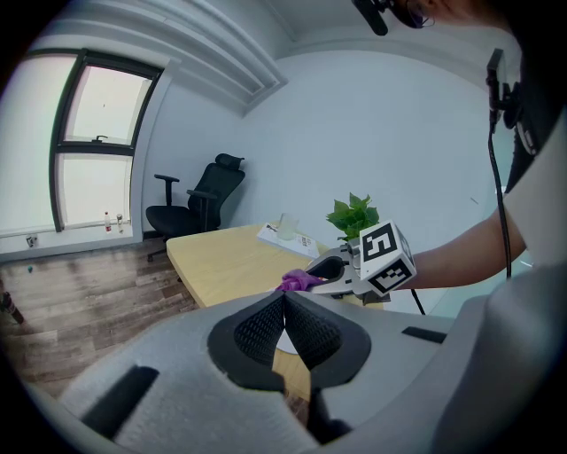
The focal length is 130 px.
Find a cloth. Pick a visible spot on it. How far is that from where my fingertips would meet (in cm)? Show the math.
Where the fingertips would meet: at (293, 286), depth ~ 11.0 cm
Cloth: at (294, 281), depth ~ 23.8 cm
Ahead = object depth - fingertip depth = 23.8 - 11.0 = 12.8 cm
Right of the fingertips ~ 1.1 cm
Down from the fingertips ~ 5.2 cm
Straight-line distance = sqrt(ahead**2 + right**2 + down**2) = sqrt(12.8**2 + 1.1**2 + 5.2**2) = 13.9 cm
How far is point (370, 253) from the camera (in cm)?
16.8
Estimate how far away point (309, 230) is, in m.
1.094
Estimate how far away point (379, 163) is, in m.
0.771
